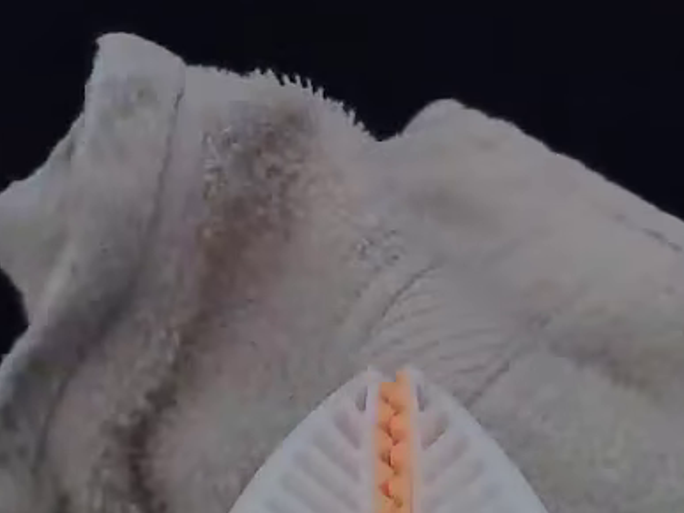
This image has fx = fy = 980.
deeper of the surface at (x=4, y=176) and the surface at (x=472, y=61)	the surface at (x=4, y=176)
3D distance between the surface at (x=623, y=110) and the surface at (x=69, y=80)	19 cm
straight-line distance the surface at (x=472, y=61) to the surface at (x=638, y=25)	5 cm
distance between the surface at (x=580, y=36) and the surface at (x=53, y=75)	18 cm
the surface at (x=69, y=80) depth from viewpoint	32 cm
the surface at (x=623, y=110) camera distance	23 cm
